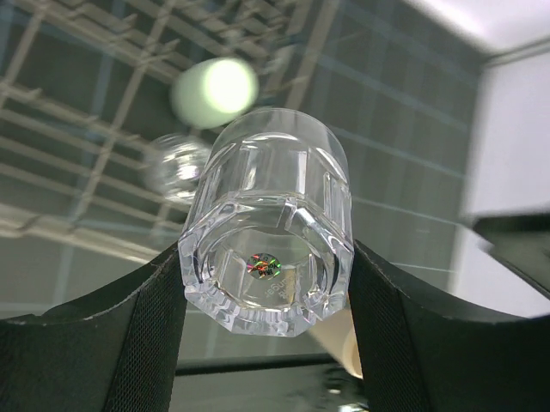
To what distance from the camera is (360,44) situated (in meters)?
0.594

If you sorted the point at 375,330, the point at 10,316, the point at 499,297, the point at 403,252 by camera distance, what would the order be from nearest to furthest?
the point at 375,330, the point at 10,316, the point at 403,252, the point at 499,297

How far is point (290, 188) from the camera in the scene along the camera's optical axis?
0.402ft

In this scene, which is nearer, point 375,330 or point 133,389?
point 133,389

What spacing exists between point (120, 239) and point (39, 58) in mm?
232

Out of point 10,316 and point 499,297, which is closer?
point 10,316

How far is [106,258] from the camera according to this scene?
0.433 meters

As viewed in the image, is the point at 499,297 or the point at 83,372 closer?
the point at 83,372

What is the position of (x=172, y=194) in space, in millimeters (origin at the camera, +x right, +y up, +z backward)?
(-106, 14, -344)

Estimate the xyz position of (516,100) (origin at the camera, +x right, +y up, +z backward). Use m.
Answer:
(0.566, 0.252, -0.783)

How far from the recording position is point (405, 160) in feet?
2.180

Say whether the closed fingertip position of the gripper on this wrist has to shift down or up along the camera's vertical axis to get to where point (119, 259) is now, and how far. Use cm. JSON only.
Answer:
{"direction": "down", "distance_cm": 5.0}

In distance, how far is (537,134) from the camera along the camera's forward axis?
28.85 inches

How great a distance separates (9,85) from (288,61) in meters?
0.367

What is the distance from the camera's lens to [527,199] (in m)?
0.728

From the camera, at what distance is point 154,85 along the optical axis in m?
0.443

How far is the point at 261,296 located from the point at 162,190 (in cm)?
23.8

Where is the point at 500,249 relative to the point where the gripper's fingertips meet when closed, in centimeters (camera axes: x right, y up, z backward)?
(15.9, -1.1, -8.2)

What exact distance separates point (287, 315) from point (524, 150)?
84.5 centimetres

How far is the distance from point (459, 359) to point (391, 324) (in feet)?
0.112

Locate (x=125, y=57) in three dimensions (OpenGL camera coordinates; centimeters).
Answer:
(-19.1, 19.2, -42.4)

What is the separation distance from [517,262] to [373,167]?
415mm

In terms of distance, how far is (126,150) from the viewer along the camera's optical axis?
1.420 feet

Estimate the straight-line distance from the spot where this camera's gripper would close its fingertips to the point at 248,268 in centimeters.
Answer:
2.1

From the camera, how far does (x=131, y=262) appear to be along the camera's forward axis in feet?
1.467

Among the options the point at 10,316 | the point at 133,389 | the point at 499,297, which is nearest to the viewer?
the point at 133,389

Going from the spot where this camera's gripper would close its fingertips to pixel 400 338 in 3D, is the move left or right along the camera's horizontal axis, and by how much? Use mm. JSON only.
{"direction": "right", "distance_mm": 36}
